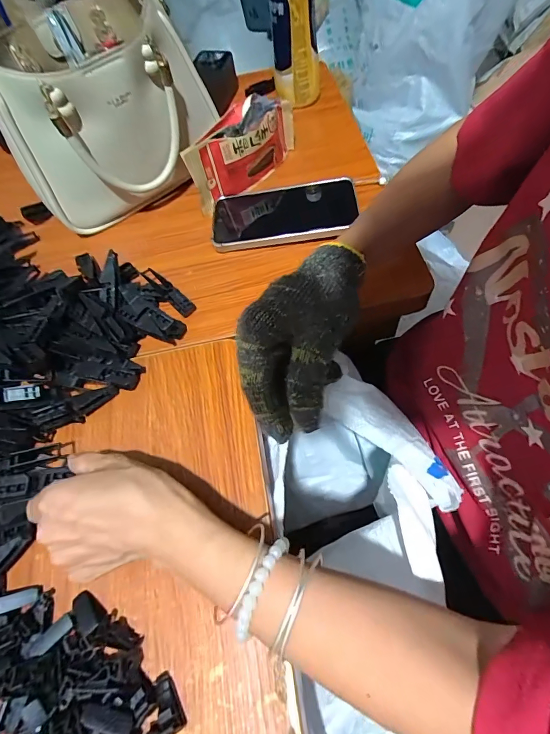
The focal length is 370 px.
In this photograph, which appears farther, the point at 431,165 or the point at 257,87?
the point at 257,87

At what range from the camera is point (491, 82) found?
3.735ft

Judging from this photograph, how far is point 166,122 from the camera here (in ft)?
1.31

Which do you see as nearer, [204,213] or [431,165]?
[431,165]

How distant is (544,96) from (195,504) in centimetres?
33.1

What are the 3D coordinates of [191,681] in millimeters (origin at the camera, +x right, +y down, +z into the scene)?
(-54, 205, 257)

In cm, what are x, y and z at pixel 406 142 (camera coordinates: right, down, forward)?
(33.1, -56.7, 88.7)

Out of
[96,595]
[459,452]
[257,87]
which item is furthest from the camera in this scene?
[257,87]

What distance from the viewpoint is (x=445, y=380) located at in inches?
12.51

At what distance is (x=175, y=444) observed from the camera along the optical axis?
327 millimetres

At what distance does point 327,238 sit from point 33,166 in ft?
1.02

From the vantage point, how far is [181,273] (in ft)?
1.36

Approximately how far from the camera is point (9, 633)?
0.26 meters

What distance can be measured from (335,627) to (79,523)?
165mm

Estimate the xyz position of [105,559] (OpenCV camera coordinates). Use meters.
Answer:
(-0.109, 0.124, 0.253)

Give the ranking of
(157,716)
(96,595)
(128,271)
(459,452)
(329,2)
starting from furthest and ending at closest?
(329,2) → (128,271) → (459,452) → (96,595) → (157,716)

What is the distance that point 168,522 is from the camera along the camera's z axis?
247mm

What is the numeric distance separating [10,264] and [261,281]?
0.920 feet

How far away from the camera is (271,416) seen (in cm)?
25.4

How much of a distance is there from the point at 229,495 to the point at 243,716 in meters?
0.13

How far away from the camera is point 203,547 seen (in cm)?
23.8

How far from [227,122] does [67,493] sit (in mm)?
393

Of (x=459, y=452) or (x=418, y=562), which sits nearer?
(x=418, y=562)
